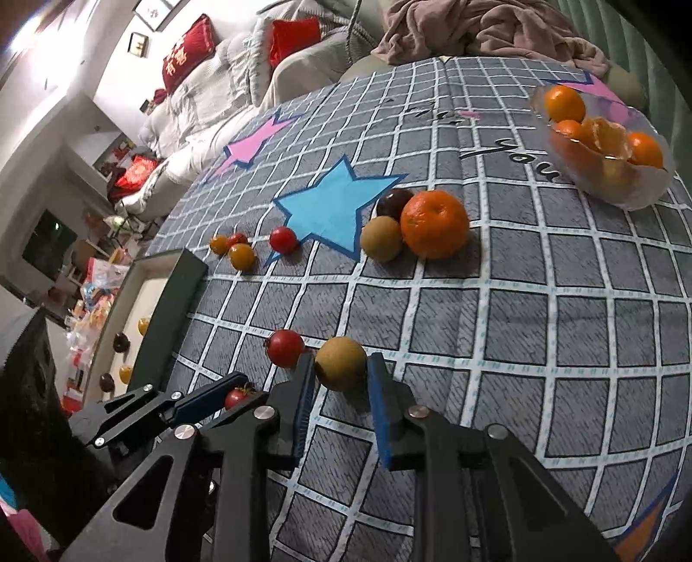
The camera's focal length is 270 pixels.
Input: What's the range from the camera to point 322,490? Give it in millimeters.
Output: 112 millimeters.
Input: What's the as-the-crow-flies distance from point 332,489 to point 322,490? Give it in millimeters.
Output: 6 millimeters.
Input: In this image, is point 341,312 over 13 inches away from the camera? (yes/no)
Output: No.
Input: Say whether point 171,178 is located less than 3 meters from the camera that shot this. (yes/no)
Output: Yes.
